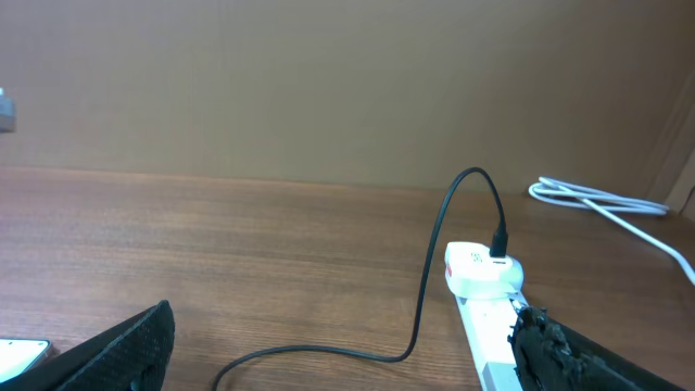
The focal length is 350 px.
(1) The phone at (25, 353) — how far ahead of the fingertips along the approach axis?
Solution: Approx. 134 mm.
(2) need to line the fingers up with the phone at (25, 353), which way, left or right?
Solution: Left.
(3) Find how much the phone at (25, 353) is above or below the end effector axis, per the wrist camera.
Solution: 167 mm down.
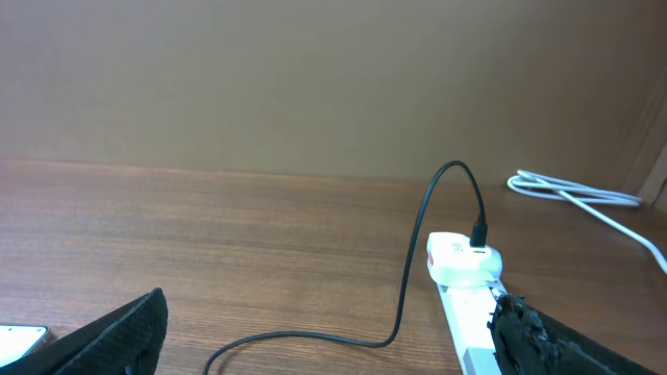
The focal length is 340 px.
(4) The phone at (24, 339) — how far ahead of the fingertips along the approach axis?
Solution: Approx. 134 mm.
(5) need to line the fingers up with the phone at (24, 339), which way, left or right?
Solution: Left.
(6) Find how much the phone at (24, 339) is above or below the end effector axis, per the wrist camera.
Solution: 167 mm down.
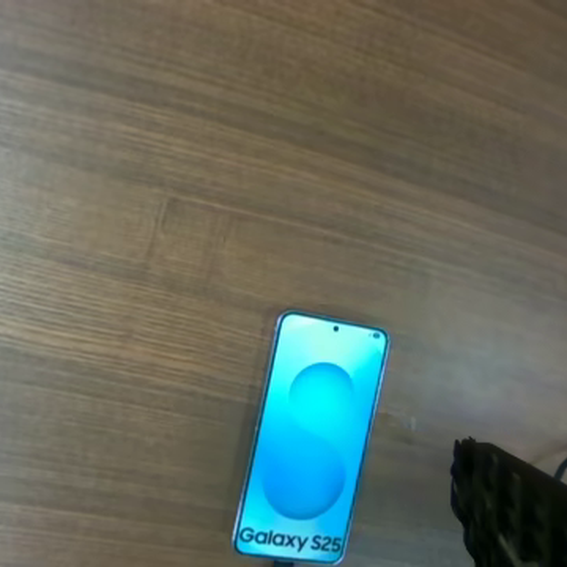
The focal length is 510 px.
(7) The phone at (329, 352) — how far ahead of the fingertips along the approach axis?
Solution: Approx. 183 mm.
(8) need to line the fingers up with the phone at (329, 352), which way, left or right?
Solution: Right.
